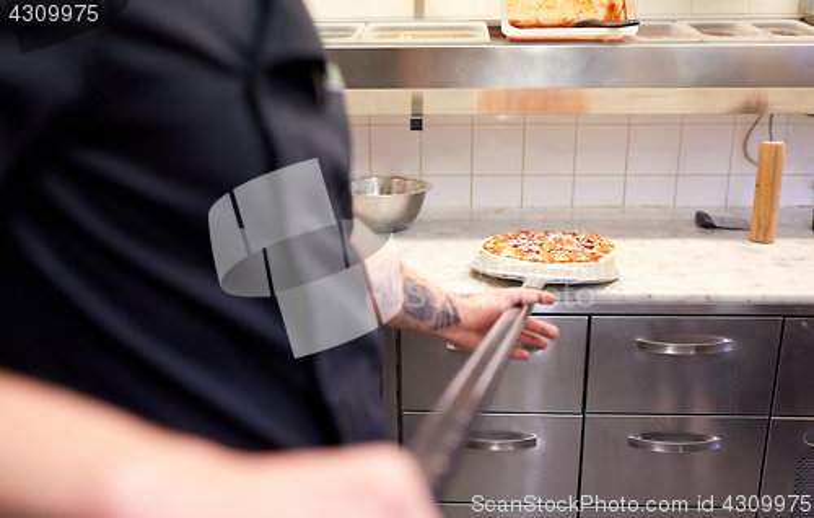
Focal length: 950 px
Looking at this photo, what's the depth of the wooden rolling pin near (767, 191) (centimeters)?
Roughly 226.1 cm.
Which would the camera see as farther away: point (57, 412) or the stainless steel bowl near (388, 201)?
Probably the stainless steel bowl near (388, 201).
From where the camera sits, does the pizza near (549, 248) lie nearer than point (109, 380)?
Nope.
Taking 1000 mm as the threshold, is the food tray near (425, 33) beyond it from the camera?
Yep.
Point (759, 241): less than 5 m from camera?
Yep.
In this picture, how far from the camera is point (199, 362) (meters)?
Close to 1.109 m.
